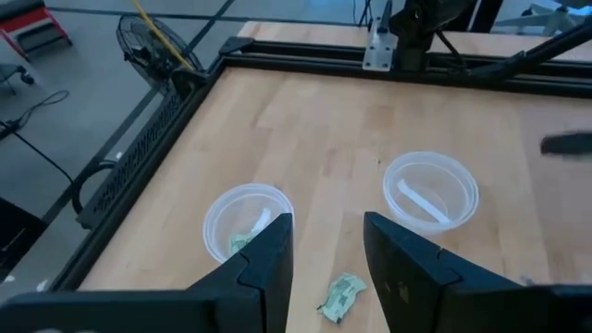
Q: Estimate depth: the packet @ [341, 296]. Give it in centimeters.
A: 33.4cm.
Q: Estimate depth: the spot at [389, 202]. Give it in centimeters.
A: 35.9cm.
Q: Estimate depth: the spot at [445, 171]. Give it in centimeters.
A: 38.6cm.
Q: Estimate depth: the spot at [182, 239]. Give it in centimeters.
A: 40.0cm.
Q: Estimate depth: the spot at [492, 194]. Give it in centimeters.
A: 40.0cm.
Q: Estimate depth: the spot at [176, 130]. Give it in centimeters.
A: 51.3cm.
